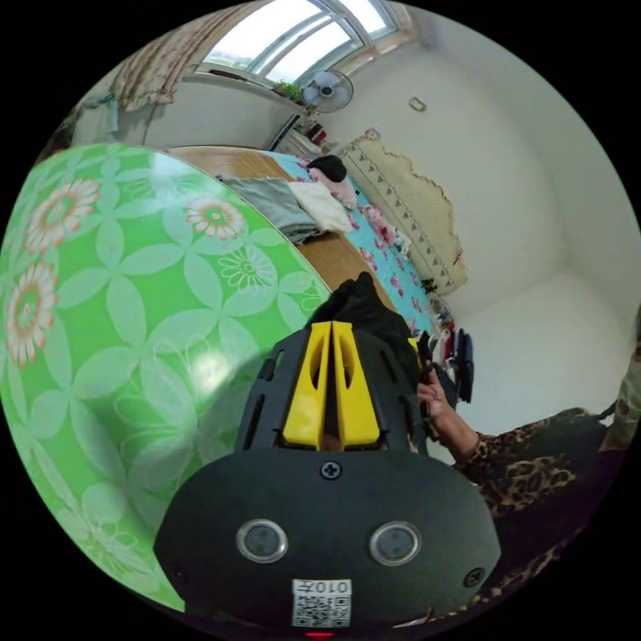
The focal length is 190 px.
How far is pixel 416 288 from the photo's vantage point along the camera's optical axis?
2438 mm

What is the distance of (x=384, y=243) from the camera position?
2.097m

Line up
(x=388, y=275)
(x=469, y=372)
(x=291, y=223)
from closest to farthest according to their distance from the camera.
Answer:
(x=291, y=223) < (x=469, y=372) < (x=388, y=275)

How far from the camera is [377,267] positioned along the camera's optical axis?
163.1 centimetres

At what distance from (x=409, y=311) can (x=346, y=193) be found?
4.755ft

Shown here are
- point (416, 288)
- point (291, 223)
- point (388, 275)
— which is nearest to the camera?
point (291, 223)

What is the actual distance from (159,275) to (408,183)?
304.6 centimetres

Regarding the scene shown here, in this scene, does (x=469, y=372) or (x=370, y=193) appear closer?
(x=469, y=372)

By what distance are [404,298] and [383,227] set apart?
0.908 metres

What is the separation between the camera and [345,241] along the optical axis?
1329 mm

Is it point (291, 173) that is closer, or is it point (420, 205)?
point (291, 173)

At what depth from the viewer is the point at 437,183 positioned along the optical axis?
6.358ft

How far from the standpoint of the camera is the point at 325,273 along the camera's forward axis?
987 mm

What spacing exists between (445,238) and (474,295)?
118.2 cm

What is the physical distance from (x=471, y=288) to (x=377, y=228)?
2.056 metres

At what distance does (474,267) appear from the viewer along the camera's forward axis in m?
2.385

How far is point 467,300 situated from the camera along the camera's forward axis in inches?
106.91

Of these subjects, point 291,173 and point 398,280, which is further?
point 398,280

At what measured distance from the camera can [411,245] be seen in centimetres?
252.2

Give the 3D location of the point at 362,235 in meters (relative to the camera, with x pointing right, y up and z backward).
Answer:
(0.388, 0.903, -1.682)

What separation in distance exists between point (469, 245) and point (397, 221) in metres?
1.247

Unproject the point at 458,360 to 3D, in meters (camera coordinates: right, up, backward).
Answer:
(0.922, -0.218, -1.070)

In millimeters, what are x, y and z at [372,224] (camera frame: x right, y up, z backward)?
(590, 1222, -1985)
